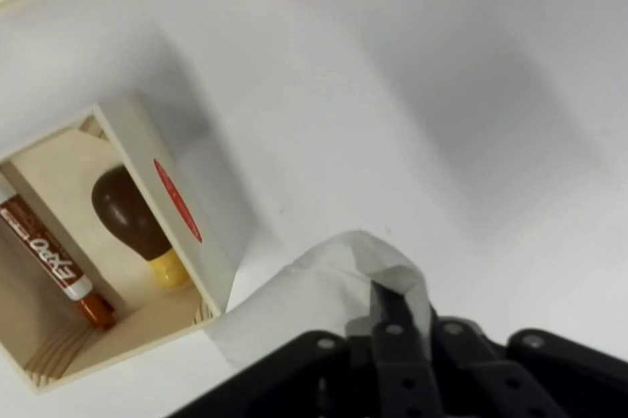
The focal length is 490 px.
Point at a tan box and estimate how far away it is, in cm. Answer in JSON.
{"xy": [55, 347], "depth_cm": 31.3}
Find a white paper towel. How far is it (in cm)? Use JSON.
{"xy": [315, 296], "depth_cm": 16.5}
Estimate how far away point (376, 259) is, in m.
0.16
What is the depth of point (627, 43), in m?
0.29
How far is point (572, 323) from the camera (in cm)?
35.9
